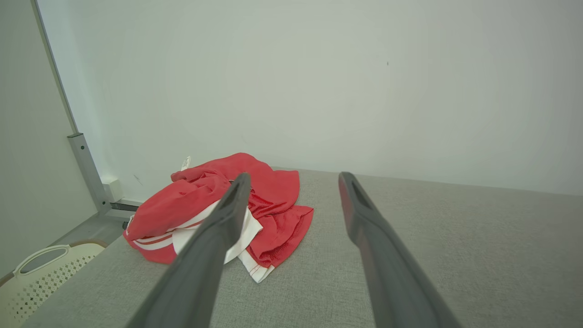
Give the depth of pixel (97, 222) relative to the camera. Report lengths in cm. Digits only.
88.1

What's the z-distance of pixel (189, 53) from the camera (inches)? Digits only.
25.1

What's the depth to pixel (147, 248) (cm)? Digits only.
28.9

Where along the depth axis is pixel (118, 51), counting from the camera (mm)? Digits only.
676

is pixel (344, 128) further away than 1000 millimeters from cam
no

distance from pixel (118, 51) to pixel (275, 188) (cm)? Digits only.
71.9

